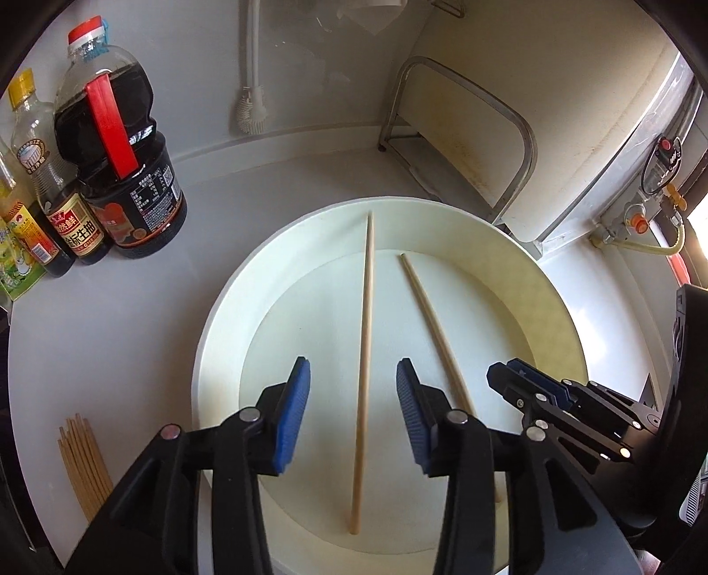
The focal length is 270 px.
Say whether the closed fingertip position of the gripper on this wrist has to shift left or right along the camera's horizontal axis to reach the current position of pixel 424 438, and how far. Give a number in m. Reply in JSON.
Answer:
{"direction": "right", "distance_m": 0.022}

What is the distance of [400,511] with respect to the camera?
14.7 centimetres

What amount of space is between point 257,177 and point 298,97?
4.54 inches

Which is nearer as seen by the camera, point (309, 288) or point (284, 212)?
point (309, 288)

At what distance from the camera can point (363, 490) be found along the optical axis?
0.502 feet

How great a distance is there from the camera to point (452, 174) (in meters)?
0.324

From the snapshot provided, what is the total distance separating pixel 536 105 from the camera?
15.0cm

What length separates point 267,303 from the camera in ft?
0.649

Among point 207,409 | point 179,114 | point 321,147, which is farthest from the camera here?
point 321,147

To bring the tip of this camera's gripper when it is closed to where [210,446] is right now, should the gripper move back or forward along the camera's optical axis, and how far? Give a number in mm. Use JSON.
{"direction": "back", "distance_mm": 62}

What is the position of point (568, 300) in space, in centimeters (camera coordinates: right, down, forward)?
(31.0, 0.5, 30.1)

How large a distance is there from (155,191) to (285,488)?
271mm

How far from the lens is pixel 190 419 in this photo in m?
0.177

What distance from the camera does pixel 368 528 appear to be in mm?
138

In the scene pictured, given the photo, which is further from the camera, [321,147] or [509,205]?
[321,147]

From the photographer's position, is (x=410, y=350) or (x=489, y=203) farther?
(x=489, y=203)

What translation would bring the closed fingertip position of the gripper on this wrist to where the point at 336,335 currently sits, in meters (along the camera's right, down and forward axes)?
(-0.012, -0.005, 0.074)

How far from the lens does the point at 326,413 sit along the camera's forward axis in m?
0.176

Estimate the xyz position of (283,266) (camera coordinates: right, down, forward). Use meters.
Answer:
(-0.051, -0.021, 0.192)

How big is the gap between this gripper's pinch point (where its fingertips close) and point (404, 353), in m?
0.086

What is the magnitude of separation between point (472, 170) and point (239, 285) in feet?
0.831

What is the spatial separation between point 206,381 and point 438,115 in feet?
1.105

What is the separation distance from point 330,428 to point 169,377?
0.145 meters

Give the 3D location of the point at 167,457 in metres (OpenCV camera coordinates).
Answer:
(-0.055, 0.047, 0.055)

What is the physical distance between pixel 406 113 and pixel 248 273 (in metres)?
0.302

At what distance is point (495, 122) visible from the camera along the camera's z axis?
0.189 metres

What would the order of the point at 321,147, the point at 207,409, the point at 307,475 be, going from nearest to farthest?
the point at 207,409
the point at 307,475
the point at 321,147
